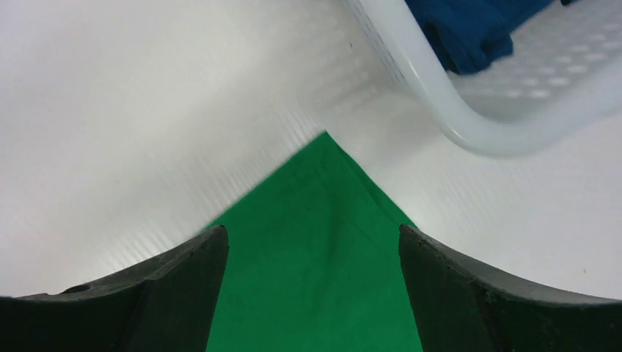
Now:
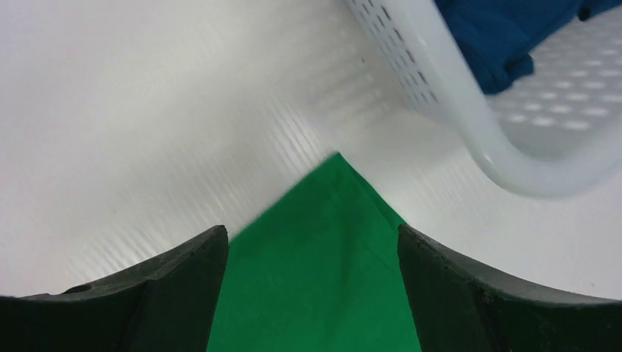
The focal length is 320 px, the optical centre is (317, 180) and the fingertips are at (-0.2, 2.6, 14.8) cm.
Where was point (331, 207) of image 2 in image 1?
[318, 183]
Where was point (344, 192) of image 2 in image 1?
[331, 168]
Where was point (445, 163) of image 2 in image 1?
[433, 144]
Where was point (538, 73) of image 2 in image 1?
[516, 54]
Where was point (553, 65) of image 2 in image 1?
[532, 46]
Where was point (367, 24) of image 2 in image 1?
[352, 10]
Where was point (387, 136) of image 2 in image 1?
[375, 117]
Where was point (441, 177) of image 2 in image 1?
[429, 158]
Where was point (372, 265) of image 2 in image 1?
[358, 241]
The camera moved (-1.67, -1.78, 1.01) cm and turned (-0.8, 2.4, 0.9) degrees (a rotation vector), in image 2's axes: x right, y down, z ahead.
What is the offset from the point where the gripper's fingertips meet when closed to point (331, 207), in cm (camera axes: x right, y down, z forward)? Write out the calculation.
Same point in image 1: (318, 183)
Lens distortion: small
Corrected for the turn = (318, 183) rotated by (0.8, -2.4, -0.9) degrees = (305, 179)
Shift in y = 179 - 207 = -28 px
Pixels from centre = 179 - 180 = -1 px
Depth = (focal length * move down - pixels from centre * move ahead) / shift = (320 * (-1.78) - (-1) * 1.01) / (-28) = (-569.6 - (-1.01)) / (-28) = -568.59 / (-28) = 20.3 cm
Right of the camera = (x - centre x) * depth / focal length = (331 - 317) * 20.3 / 320 = 0.9 cm
Down from the camera = (y - centre y) * depth / focal length = (207 - 180) * 20.3 / 320 = 1.7 cm
From the fingertips = (right, down, depth) - fingertips = (0.9, 1.7, 20.3) - (-0.2, 2.6, 14.8) = (1.1, -0.9, 5.5) cm
Between the fingers? no
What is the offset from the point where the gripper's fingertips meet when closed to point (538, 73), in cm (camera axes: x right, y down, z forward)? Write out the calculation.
Same point in image 1: (516, 54)
Lens distortion: small
Corrected for the turn = (516, 54) rotated by (0.8, -2.4, -0.9) degrees = (497, 49)
Shift in x = 497 - 538 = -41 px
Pixels from centre = 497 - 317 = 180 px
Depth = (focal length * move right - pixels from centre * move ahead) / shift = (320 * (-1.67) - 180 * 1.01) / (-41) = (-534.4 - 181.8) / (-41) = -716.2 / (-41) = 17.5 cm
Right of the camera: about 12.3 cm
Down from the camera: about -5.9 cm
From the fingertips = (right, down, depth) - fingertips = (12.3, -5.9, 17.5) - (-0.2, 2.6, 14.8) = (12.5, -8.5, 2.7) cm
Between the fingers? no
